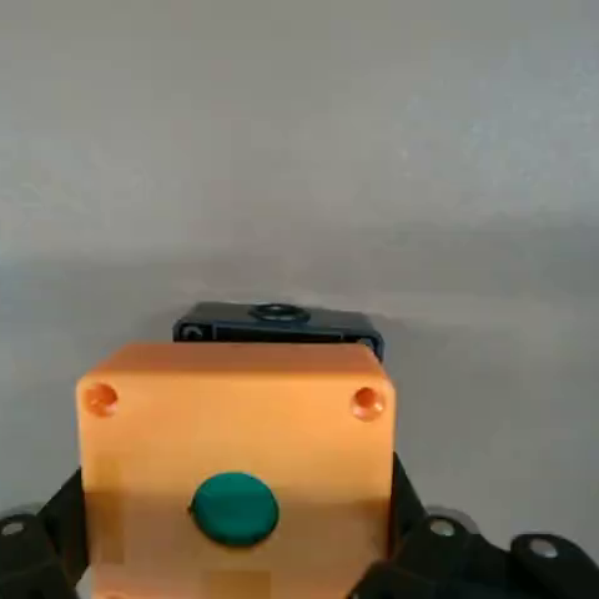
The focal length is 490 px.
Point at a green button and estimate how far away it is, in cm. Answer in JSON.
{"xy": [233, 509], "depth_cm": 11.7}
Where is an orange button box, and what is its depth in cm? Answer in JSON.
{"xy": [233, 467], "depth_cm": 11.5}
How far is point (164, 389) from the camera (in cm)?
11.2
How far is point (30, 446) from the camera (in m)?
0.203
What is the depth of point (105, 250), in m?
0.187
